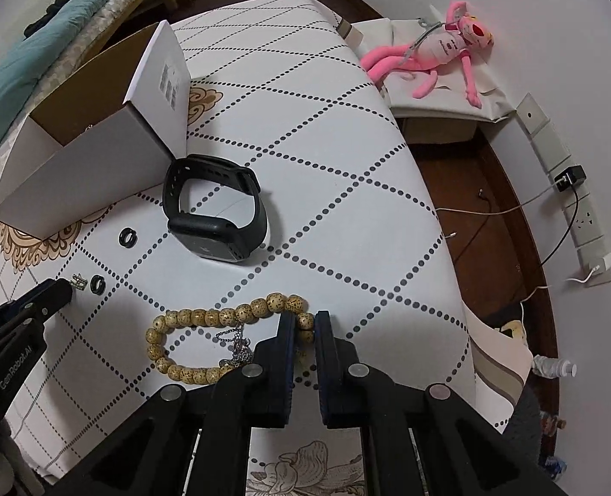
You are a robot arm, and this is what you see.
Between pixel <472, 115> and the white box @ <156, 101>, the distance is 24.8 in.
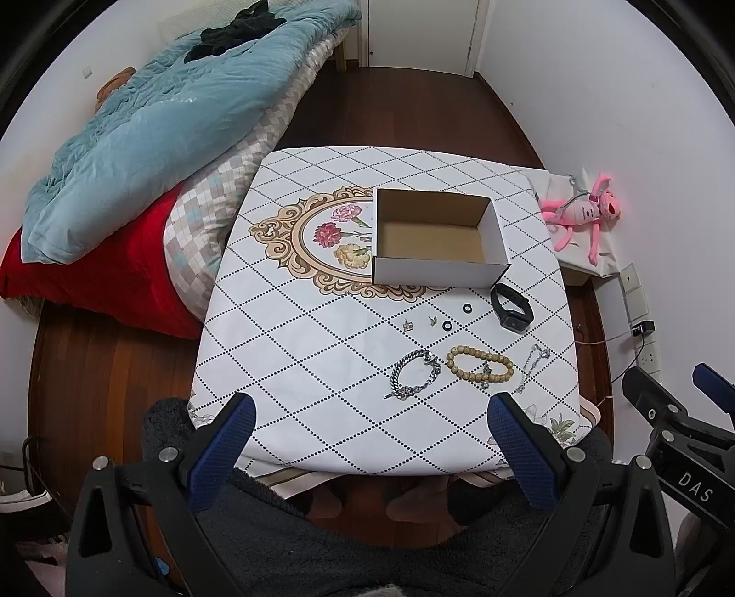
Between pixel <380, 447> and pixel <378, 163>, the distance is 18.9 in.
